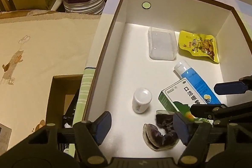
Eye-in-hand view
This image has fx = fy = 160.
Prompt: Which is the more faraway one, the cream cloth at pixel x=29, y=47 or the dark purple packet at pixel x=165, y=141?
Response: Looks like the cream cloth.

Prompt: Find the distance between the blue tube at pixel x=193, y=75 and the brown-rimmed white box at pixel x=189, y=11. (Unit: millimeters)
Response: I get 148 millimeters.

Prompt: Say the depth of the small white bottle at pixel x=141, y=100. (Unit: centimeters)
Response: The depth is 22.4 centimeters.

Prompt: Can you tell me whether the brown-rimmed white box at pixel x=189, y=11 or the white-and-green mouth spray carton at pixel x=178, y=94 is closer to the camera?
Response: It's the white-and-green mouth spray carton.

